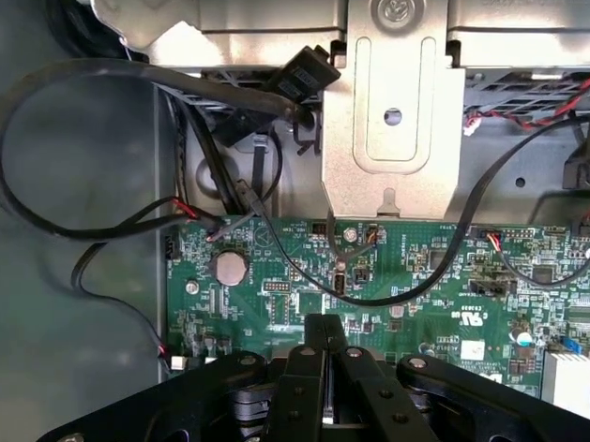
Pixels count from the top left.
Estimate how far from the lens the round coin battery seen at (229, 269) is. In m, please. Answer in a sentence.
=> The depth of the round coin battery seen at (229, 269) is 0.219 m.
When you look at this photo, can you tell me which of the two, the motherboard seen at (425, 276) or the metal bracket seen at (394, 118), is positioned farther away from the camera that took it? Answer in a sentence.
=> Between the motherboard seen at (425, 276) and the metal bracket seen at (394, 118), the one lying at greater depth is the motherboard.
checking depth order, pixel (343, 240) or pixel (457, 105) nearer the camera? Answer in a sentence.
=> Between pixel (457, 105) and pixel (343, 240), the nearer to the camera turns out to be pixel (457, 105).
